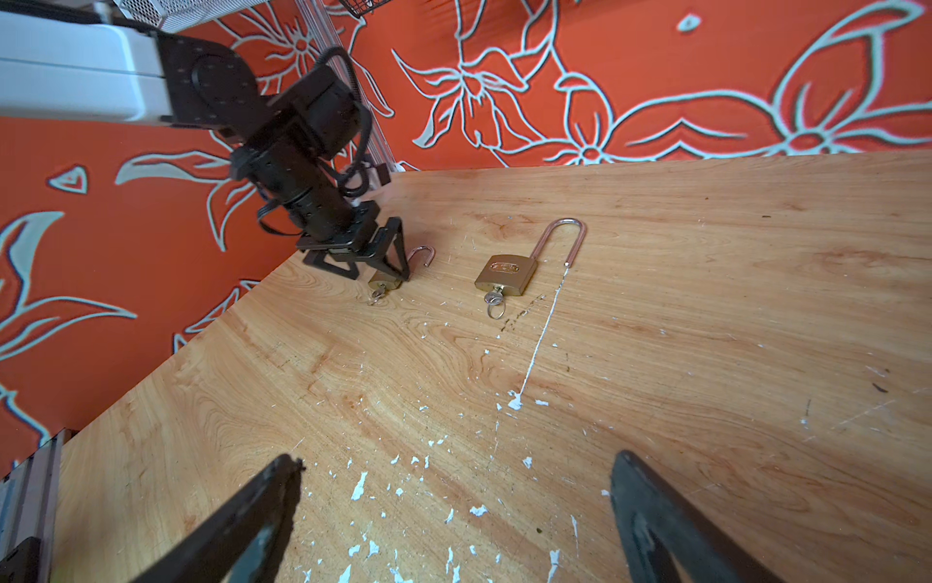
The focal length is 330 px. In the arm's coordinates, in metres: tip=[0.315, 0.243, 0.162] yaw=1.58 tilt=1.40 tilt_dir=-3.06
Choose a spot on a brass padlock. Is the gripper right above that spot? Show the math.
Brass padlock: pixel (506, 274)
Where the gripper would land: below the image
Gap right in the image ≈ 0.014 m
Gap up in the image ≈ 0.243 m
Image right, in the arm's axes = (cos(yaw), sin(yaw)) = (cos(1.58), sin(1.58)) = (-0.009, 1.000)
Image up, in the arm's axes = (-sin(yaw), cos(yaw)) = (-1.000, -0.009)
Move = gap right × image right + gap up × image up = 0.014 × (-0.009, 1.000) + 0.243 × (-1.000, -0.009) = (-0.243, 0.012) m
New position = tip + move = (0.315, 0.243) + (-0.243, 0.012) = (0.072, 0.255) m
Length of the move = √((-0.243)² + 0.012²) = 0.243 m
Lined up (within 0.02 m)? 0.243 ≥ 0.02, so no
